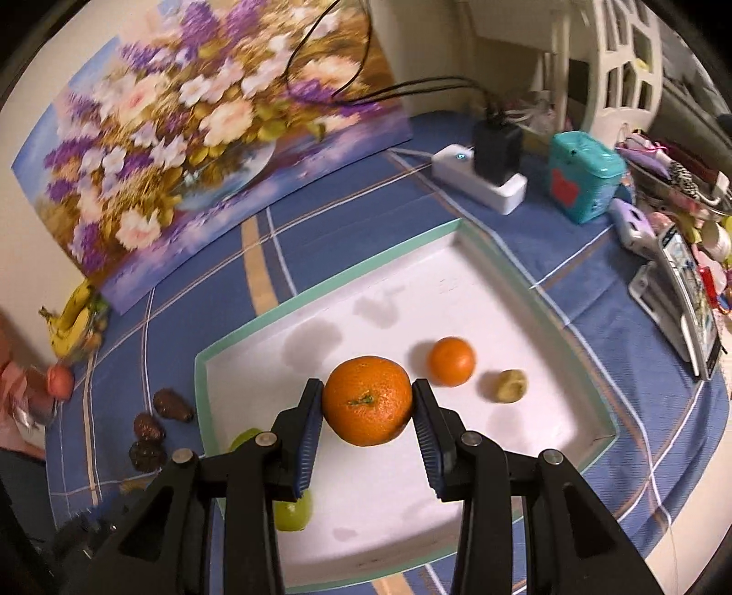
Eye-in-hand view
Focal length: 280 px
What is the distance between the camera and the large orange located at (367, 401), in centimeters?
Close to 10.3 cm.
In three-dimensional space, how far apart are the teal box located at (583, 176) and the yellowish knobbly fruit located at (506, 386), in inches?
9.0 in or so.
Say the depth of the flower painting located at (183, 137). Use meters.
Roughly 0.260 m.
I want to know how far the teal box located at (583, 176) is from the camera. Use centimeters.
Looks like 19.4 cm.
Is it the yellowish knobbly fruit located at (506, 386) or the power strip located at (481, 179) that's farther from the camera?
Farther: the power strip
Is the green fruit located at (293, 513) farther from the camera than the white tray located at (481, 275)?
Nope
